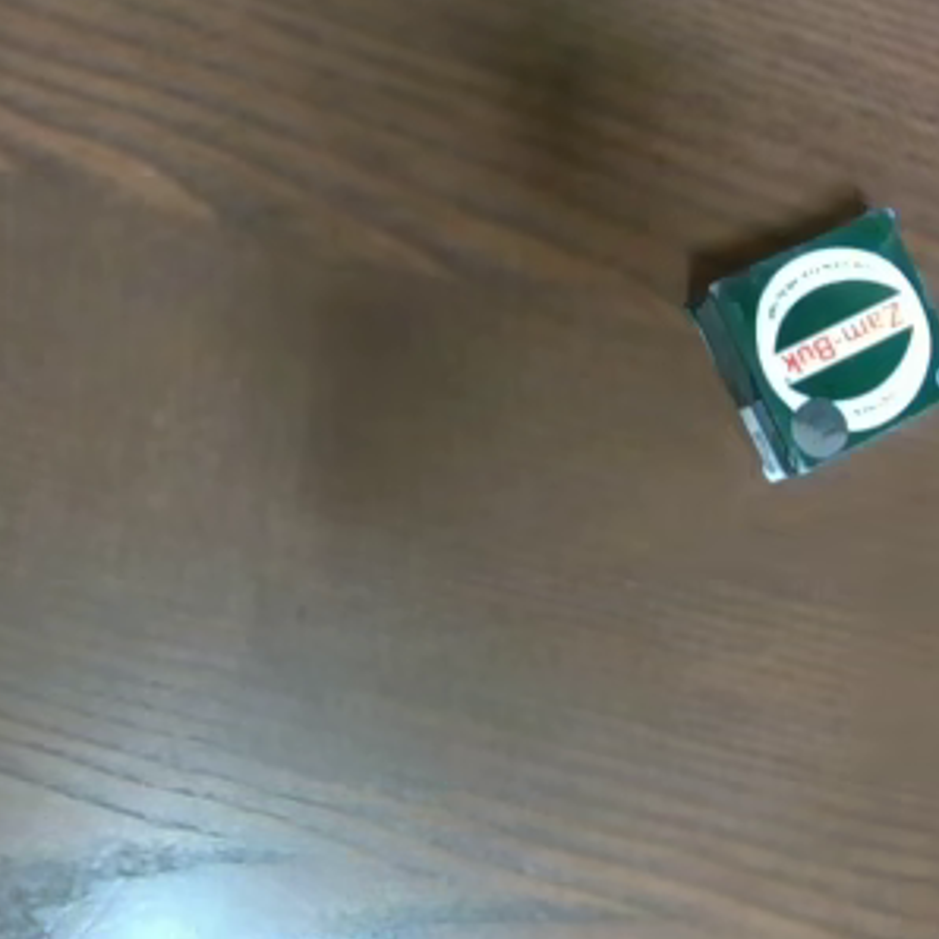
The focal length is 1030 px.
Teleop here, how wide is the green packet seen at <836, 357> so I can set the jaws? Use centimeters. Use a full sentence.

The real width of the green packet seen at <836, 357> is roughly 6.5 centimeters.

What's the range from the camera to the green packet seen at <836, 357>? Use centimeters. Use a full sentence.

Along the camera's viewing axis, the green packet seen at <836, 357> is 30.6 centimeters out.

